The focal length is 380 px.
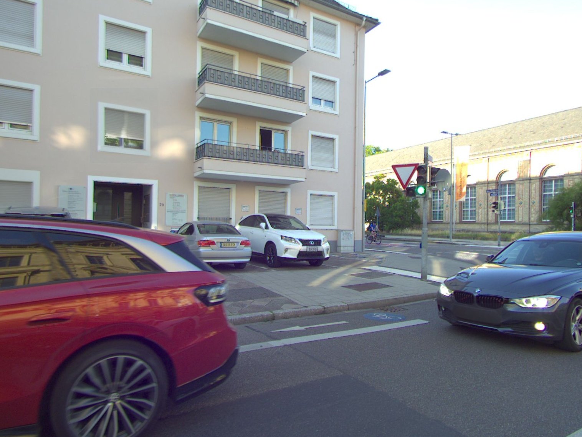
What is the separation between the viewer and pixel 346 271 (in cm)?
1098

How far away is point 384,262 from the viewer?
44.1ft

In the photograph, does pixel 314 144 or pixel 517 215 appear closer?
pixel 314 144

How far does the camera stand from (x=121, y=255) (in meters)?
2.94

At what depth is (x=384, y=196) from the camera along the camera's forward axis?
55.5 m

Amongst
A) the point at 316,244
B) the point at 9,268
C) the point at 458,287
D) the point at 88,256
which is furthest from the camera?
the point at 316,244

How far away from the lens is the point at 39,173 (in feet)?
39.8

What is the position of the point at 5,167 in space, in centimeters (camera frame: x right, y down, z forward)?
(-891, -153, 1165)

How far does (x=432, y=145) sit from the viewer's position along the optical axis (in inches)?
2326

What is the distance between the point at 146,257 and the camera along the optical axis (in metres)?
3.17

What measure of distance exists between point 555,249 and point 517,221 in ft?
133

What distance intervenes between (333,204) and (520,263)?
12640mm

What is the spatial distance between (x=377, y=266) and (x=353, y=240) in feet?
21.9

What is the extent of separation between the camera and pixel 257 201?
1628 cm

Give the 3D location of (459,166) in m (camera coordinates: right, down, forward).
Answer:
(19.24, -5.67, 43.51)

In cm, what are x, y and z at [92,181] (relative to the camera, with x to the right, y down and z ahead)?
(-776, -140, 1467)

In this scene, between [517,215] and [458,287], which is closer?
[458,287]

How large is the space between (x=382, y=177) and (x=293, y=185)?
157ft

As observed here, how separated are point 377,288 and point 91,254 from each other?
7.08 m

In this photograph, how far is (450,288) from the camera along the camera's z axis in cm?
597

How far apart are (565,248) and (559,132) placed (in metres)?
40.5

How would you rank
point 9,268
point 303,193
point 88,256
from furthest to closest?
point 303,193 → point 9,268 → point 88,256
